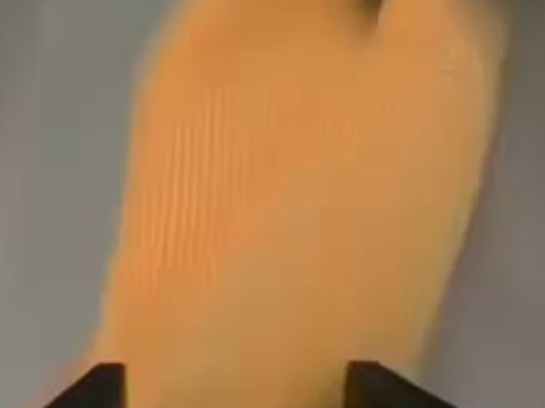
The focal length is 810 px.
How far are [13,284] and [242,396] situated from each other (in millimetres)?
82

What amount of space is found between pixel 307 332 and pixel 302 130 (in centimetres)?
3.8

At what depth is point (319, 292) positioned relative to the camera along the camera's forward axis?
0.142 metres

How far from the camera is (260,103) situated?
0.506 feet

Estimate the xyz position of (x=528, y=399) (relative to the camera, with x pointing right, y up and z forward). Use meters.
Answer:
(0.052, -0.041, 0.171)

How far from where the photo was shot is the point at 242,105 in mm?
154

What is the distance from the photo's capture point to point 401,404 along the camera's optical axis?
0.092 metres

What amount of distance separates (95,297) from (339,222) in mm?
69

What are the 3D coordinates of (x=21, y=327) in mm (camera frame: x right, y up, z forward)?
(-60, -29, 184)

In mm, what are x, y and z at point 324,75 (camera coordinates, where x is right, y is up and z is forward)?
(9, 24, 158)

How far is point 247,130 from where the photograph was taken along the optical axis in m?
0.152

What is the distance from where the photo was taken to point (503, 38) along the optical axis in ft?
0.692

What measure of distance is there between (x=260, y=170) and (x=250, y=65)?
2.2 cm

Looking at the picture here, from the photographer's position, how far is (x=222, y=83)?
156mm

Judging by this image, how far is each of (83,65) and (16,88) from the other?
0.019m

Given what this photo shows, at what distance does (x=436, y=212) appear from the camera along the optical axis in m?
0.155

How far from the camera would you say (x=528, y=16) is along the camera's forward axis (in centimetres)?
21.4
